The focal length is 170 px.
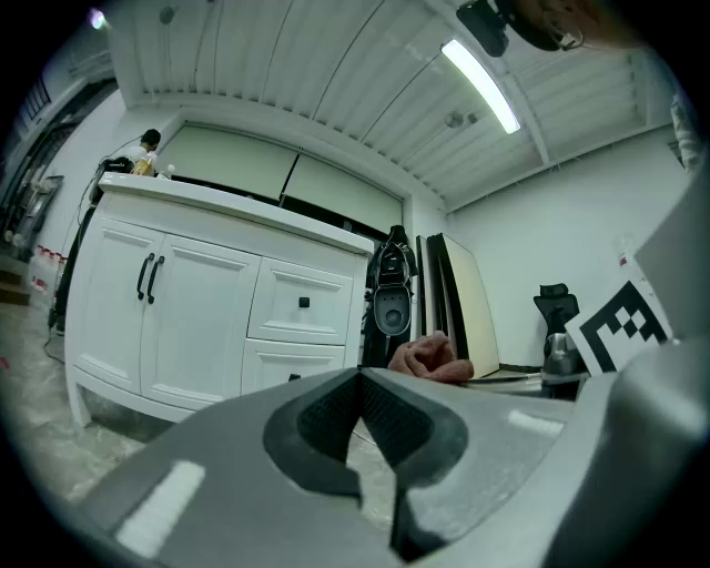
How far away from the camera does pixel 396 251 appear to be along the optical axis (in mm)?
1586

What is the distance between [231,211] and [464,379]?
582mm

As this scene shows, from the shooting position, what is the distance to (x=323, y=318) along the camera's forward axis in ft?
1.656

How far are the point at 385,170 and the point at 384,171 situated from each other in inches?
1.35

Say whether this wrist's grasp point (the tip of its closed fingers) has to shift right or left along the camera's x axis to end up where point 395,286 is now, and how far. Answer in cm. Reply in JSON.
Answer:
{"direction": "right", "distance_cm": 36.3}

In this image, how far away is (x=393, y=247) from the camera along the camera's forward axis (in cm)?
160.0

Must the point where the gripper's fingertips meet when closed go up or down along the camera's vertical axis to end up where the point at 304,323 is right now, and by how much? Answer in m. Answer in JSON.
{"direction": "down", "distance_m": 0.064}

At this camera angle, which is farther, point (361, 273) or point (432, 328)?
point (432, 328)

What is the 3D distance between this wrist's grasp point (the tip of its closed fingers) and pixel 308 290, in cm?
41.4

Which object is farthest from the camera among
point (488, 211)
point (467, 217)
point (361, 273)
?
point (467, 217)

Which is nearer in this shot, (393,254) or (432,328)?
(393,254)

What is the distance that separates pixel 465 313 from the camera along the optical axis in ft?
5.253

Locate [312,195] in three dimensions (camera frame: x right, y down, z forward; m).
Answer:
(-0.517, -1.071, 1.852)

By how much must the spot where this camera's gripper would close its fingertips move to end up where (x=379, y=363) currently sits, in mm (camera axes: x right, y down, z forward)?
(226, 694, 1365)

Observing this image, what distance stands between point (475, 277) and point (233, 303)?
2572 millimetres

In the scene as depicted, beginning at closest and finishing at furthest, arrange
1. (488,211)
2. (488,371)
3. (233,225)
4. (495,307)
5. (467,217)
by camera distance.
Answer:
(233,225) < (488,371) < (495,307) < (488,211) < (467,217)

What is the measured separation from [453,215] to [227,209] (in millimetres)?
3286

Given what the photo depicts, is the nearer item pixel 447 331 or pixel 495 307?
pixel 447 331

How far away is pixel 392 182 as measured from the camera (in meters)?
2.224

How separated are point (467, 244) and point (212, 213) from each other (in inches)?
118.91

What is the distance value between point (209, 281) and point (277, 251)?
20.8 centimetres

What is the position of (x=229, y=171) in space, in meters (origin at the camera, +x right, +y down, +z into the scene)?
(-1.438, -1.290, 1.422)

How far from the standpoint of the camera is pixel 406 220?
2.334 meters

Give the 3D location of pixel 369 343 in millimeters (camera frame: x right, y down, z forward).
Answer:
(140, 558, 1511)

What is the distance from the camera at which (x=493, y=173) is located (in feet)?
5.878

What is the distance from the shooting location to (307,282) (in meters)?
0.493

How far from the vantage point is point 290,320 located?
0.456m
